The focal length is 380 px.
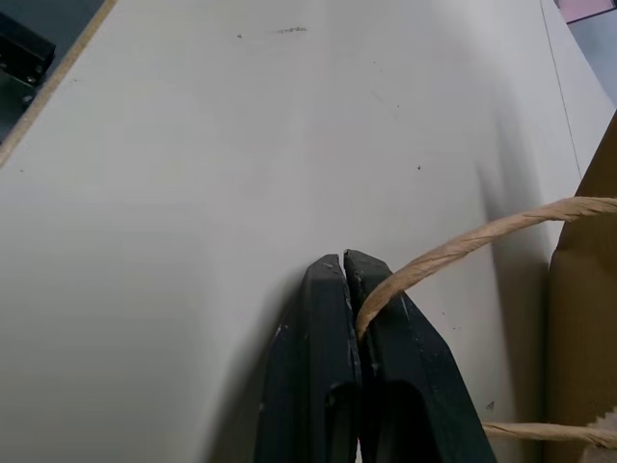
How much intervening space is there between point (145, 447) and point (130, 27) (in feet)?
0.291

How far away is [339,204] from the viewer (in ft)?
0.375

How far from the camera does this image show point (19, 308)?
0.064 meters

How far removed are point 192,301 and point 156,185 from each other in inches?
1.03

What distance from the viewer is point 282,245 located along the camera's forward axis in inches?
3.80

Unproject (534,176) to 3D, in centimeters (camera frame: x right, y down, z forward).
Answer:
(14.2, -3.4, 23.1)

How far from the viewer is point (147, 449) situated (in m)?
0.069

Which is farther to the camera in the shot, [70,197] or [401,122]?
[401,122]

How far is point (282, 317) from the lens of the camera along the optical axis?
0.302 ft

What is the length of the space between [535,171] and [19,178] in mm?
259

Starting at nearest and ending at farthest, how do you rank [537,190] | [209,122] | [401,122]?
1. [209,122]
2. [401,122]
3. [537,190]

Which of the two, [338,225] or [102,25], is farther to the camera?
[338,225]

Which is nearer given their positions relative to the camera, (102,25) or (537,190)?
(102,25)

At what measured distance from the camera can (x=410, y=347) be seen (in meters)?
0.065

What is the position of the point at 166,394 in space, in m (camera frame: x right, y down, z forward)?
(-0.026, 0.031, 0.072)

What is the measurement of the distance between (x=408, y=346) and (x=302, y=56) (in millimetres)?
95

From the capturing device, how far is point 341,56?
0.133 metres

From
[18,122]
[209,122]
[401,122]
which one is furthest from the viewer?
[401,122]

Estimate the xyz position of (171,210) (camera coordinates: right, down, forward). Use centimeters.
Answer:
(-2.9, -0.5, 8.2)

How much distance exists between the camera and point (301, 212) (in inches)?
4.08

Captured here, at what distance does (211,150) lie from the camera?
0.092 metres

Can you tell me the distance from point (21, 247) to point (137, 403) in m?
0.035
